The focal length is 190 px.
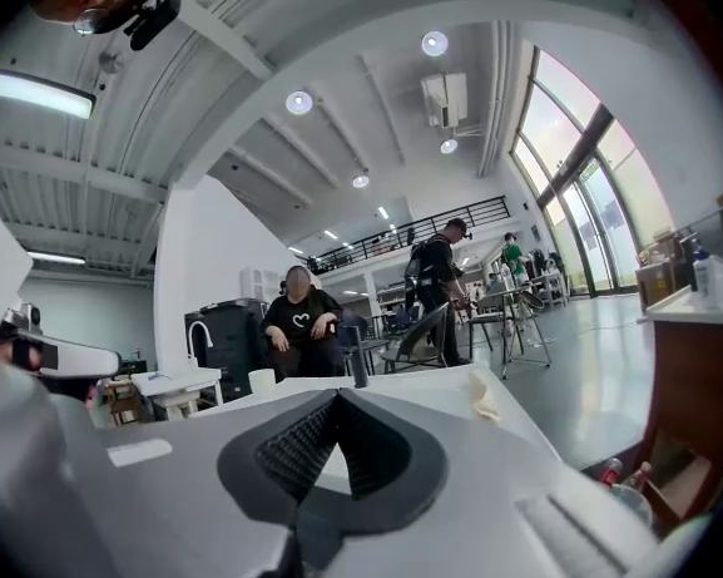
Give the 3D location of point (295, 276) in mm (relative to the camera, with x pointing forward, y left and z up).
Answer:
(1396, 508, 99)

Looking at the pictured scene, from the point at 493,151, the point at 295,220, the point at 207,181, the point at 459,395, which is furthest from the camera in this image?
the point at 295,220

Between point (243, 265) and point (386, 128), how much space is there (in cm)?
554.4

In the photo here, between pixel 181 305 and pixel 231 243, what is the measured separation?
1909 mm

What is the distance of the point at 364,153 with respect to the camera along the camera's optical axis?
5584 millimetres

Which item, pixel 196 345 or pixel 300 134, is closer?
pixel 196 345

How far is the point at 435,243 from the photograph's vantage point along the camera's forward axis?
1836 mm

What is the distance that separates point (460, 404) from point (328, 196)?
7879 mm

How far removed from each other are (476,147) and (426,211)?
2830 mm

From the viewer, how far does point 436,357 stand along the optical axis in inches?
42.11

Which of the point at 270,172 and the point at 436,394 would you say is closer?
the point at 436,394

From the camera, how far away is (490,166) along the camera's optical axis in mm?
4935

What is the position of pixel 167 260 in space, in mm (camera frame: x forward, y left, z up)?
(1186, 1711, 280)

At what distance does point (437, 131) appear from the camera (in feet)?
15.507

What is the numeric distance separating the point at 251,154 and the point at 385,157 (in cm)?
434.7

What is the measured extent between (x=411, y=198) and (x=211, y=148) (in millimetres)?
6122

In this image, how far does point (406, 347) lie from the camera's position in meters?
1.046

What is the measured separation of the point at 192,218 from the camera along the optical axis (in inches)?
83.15

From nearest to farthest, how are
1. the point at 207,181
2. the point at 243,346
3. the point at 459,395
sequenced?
the point at 459,395 → the point at 243,346 → the point at 207,181

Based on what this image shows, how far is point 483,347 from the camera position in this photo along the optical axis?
2.154m

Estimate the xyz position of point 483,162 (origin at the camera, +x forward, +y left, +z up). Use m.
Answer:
(4.793, -3.792, 3.883)

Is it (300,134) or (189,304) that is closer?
(189,304)

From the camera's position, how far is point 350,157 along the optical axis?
578.0 centimetres
